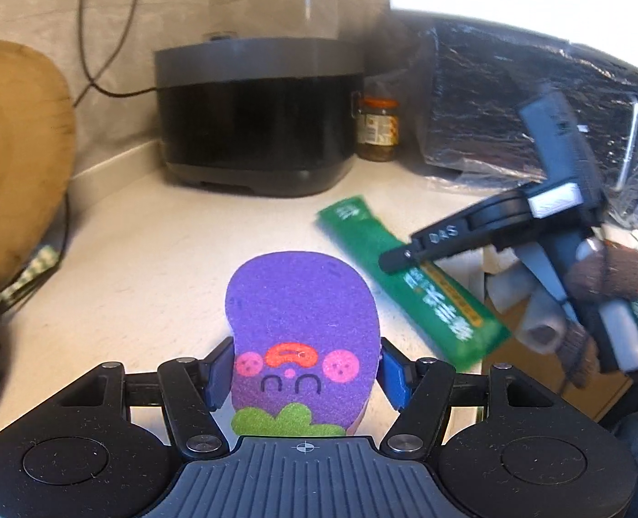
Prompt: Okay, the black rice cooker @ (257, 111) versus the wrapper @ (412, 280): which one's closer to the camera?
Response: It looks like the wrapper is nearer.

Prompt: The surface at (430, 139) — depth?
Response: I'd estimate 50.7 cm.

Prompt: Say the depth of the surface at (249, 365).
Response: Looks like 12.9 cm.

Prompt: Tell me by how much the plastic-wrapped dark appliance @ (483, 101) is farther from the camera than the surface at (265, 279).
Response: About 27.2 cm.

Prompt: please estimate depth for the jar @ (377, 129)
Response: 57.9 cm.

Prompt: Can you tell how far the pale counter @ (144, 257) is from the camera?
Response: It's 36.5 cm away.

